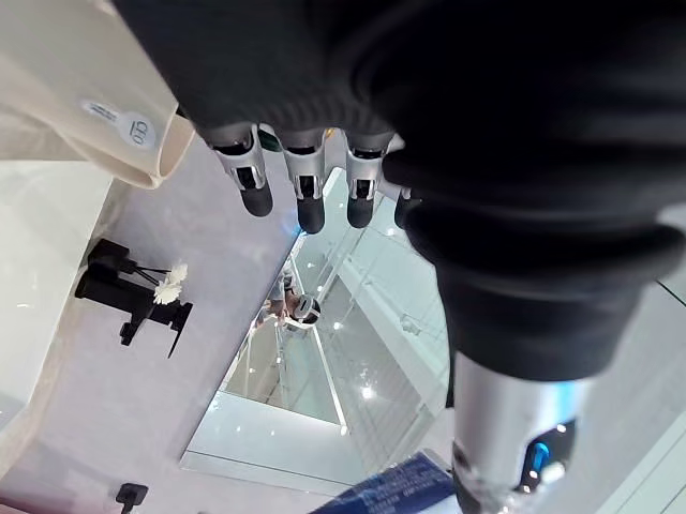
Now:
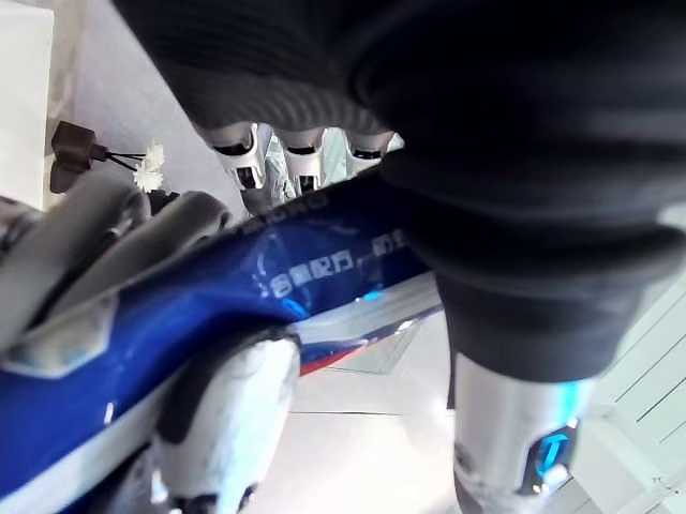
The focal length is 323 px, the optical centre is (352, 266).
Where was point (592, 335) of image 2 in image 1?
on the gripper
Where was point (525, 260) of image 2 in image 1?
on the gripper
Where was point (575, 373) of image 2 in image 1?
on the gripper
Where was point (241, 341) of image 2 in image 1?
moved
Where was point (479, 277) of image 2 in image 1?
on the gripper
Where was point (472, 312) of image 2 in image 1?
on the gripper
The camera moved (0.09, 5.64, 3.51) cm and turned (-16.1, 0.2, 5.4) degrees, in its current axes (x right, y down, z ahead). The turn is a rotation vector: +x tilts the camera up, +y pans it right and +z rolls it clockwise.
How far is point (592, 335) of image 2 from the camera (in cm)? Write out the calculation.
Match in image 1: it moves with the camera, so can't triangulate
Estimated depth ~ 6.2 cm
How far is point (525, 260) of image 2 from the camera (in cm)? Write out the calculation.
Match in image 1: it moves with the camera, so can't triangulate
Estimated depth ~ 5.6 cm
